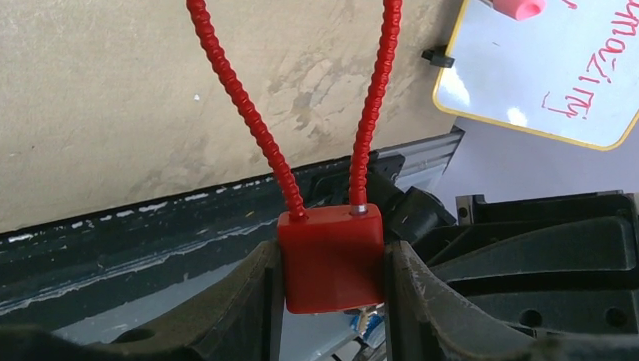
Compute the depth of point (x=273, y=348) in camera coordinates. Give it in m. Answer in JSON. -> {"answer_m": 0.115}
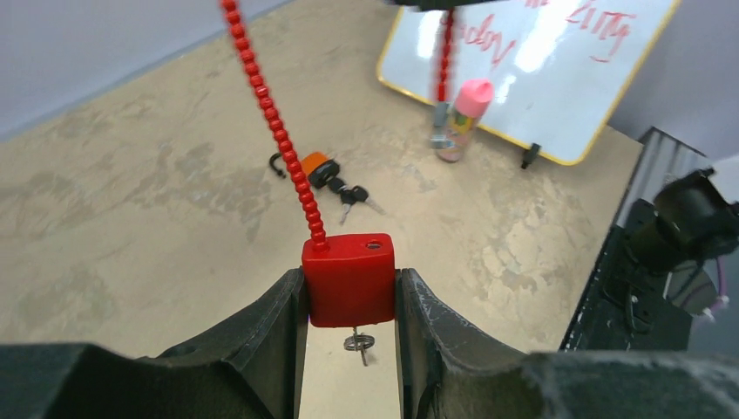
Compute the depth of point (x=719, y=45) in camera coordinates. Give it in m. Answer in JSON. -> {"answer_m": 0.553}
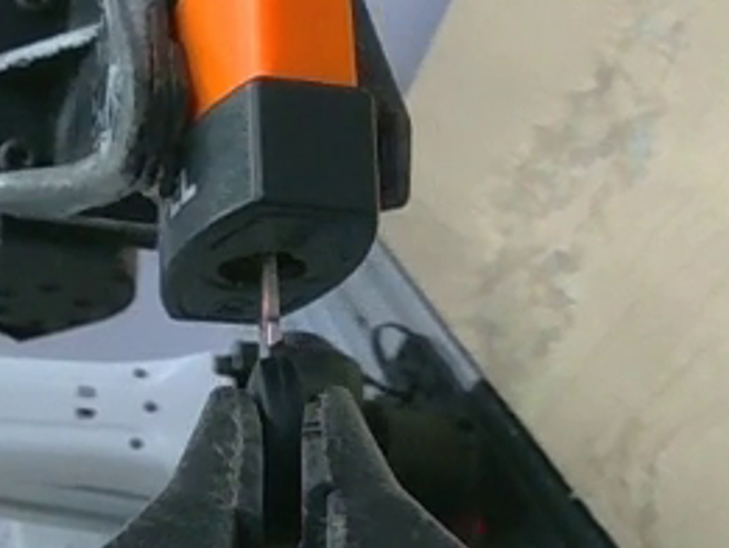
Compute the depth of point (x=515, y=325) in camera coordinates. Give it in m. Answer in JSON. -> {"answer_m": 0.652}
